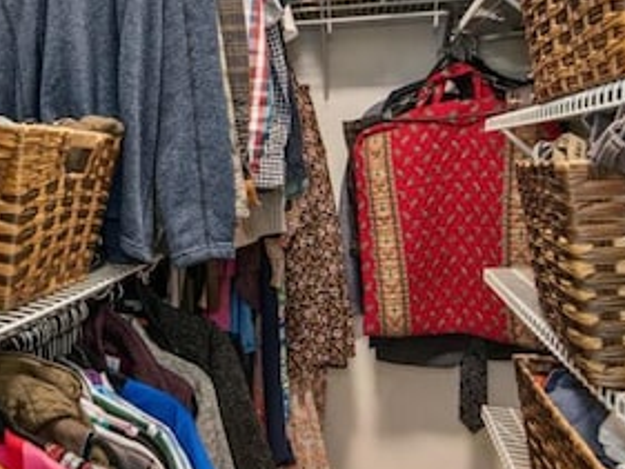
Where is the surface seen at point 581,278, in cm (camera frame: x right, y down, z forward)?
(28, 4, 79)

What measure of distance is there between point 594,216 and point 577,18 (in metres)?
0.24

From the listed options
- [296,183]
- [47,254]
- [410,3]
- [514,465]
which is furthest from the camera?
[410,3]

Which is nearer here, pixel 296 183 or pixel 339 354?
pixel 296 183

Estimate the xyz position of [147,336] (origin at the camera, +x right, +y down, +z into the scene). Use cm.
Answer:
(-32, 19, 124)

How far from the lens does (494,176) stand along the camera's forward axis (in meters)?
1.99

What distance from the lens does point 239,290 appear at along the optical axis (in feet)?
5.71

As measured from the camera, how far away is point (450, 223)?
203cm

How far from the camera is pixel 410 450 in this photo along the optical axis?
91.3 inches

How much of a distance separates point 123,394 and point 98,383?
0.05 m

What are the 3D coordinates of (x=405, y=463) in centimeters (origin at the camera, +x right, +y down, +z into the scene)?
(27, 72, 232)

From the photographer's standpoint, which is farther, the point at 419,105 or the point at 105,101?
the point at 419,105

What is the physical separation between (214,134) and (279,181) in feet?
1.13

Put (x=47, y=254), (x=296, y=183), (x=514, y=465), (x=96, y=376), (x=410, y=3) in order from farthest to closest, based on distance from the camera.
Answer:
(x=410, y=3), (x=296, y=183), (x=514, y=465), (x=96, y=376), (x=47, y=254)

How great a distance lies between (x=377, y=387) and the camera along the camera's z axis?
230 centimetres

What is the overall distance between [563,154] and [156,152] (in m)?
0.60

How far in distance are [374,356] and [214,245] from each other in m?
1.33

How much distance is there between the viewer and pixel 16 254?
2.51 ft

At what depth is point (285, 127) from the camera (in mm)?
1459

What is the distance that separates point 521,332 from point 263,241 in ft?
2.43

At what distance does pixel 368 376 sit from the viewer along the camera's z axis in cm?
230

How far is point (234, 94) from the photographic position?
3.68 feet

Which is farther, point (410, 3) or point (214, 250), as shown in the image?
point (410, 3)
